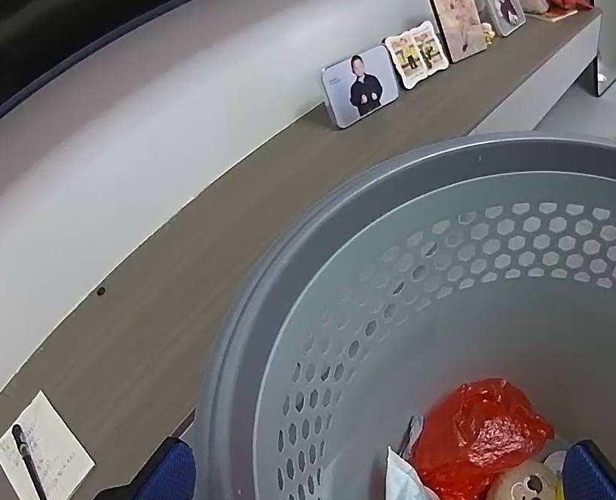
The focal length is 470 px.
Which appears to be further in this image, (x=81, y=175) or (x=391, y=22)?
(x=391, y=22)

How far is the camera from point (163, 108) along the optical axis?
0.687 meters

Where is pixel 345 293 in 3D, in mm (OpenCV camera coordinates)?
(16, 19, 197)

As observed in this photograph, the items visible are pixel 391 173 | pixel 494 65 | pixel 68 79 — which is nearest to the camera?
pixel 391 173

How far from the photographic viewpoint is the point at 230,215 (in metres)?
0.730

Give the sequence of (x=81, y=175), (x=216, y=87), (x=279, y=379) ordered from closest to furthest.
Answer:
1. (x=279, y=379)
2. (x=81, y=175)
3. (x=216, y=87)

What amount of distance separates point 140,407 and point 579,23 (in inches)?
59.75

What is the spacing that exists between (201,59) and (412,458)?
66.1 cm

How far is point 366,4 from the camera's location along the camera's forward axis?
892 mm

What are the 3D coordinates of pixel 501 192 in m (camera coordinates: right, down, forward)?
(0.091, -0.029, 0.206)

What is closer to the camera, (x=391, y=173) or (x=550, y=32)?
(x=391, y=173)

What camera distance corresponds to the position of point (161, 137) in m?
0.706

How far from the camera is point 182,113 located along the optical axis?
716 mm

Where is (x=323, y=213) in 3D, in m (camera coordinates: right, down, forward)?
(0.006, -0.014, 0.177)

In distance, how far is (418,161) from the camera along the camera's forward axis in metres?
0.191

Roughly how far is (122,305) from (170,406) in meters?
0.205

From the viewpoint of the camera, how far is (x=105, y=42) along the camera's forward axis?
0.492 metres

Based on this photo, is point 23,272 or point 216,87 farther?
point 216,87

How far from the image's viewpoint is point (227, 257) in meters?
0.664

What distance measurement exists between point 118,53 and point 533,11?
120.5 centimetres

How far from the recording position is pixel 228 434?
12.4 centimetres

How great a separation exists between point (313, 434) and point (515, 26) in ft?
4.284

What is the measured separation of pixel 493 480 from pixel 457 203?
20.2 cm
